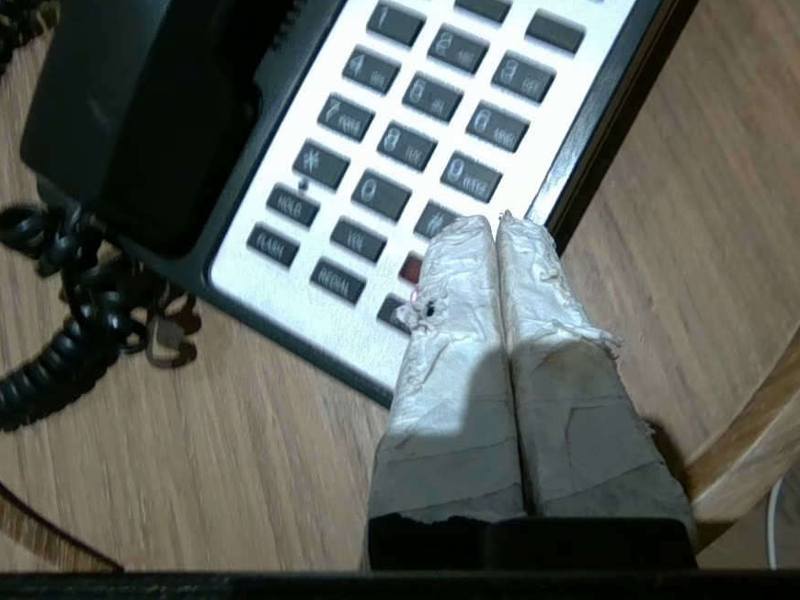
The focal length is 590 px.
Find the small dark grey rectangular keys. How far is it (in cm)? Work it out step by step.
Position in the image: (408, 146)
Endpoints: (382, 135), (430, 157)
Size in the image = √((430 - 382)² + (157 - 135)²) = 53 px
Physical size ≈ 1.5 cm
Depth = focal length × physical size / size in the image = 590 × 1.5 / 53 = 16.7 cm
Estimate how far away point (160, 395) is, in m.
0.19
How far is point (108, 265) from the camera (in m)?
0.17
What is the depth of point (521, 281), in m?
0.10
